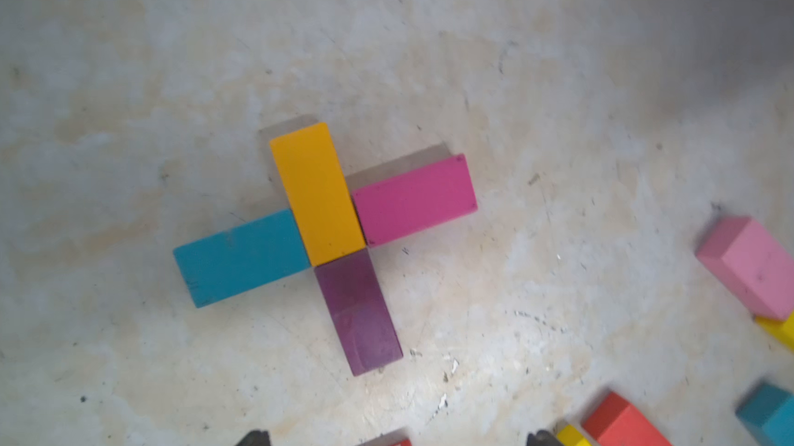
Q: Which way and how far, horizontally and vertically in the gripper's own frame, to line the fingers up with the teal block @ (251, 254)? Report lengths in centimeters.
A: Left: 6.6 cm, up: 2.3 cm.
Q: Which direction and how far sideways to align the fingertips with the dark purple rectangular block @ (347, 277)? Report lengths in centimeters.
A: Left: 2.1 cm.
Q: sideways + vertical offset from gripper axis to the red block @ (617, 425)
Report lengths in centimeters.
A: Right: 13.4 cm, down: 7.4 cm.
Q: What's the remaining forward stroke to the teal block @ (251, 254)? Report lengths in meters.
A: 0.073 m.
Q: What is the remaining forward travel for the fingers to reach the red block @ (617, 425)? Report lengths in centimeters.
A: 5.9 cm.
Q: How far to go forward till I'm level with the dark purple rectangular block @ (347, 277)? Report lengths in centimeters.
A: 7.4 cm.
